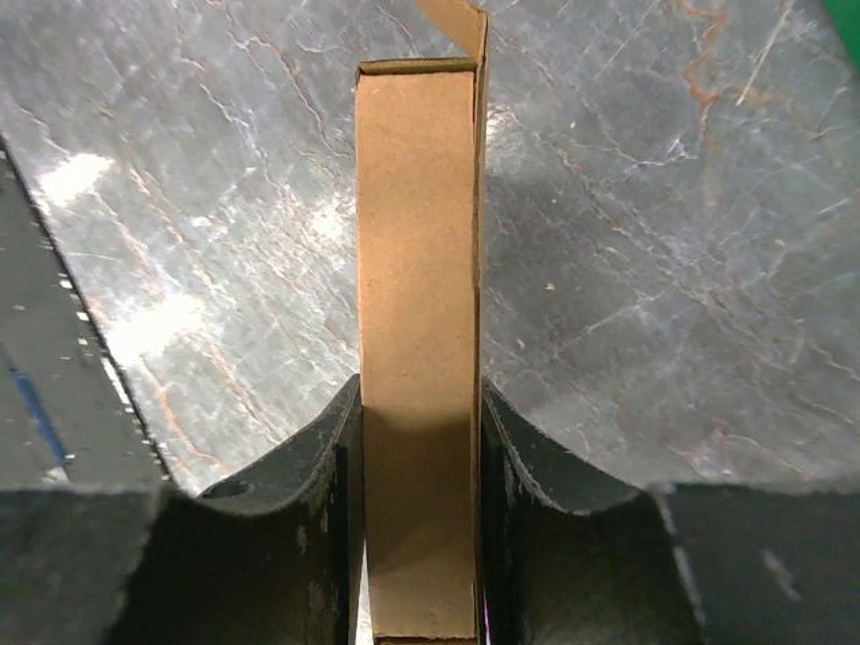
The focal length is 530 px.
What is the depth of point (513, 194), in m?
0.210
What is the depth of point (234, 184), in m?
0.241
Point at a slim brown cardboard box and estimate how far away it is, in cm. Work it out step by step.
Position in the image: (419, 108)
Edge pixels: (361, 321), (479, 322)
Apparent size = √((479 − 361)² + (322 − 321)²) = 118 px
True size ≈ 2.5 cm
Depth = focal length × true size / apparent size = 530 × 2.5 / 118 = 11.2 cm
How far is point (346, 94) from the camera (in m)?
0.222
